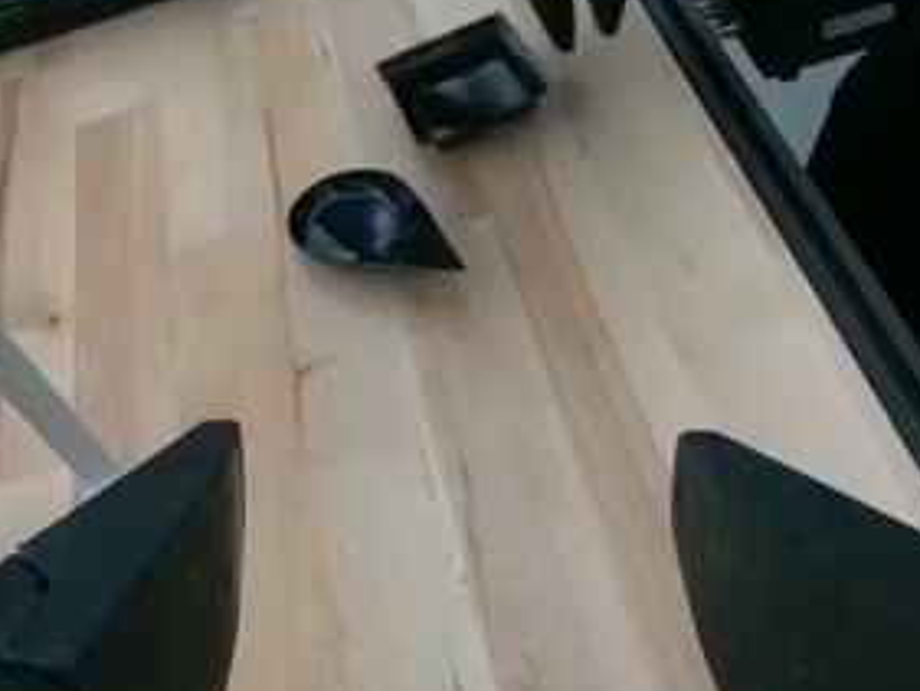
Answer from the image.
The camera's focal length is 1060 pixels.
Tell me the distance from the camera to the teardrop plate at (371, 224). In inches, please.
16.5 inches.
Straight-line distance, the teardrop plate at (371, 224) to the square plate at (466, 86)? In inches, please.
3.3 inches.
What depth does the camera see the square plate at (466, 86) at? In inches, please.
18.0 inches.
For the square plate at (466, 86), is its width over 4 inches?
No.
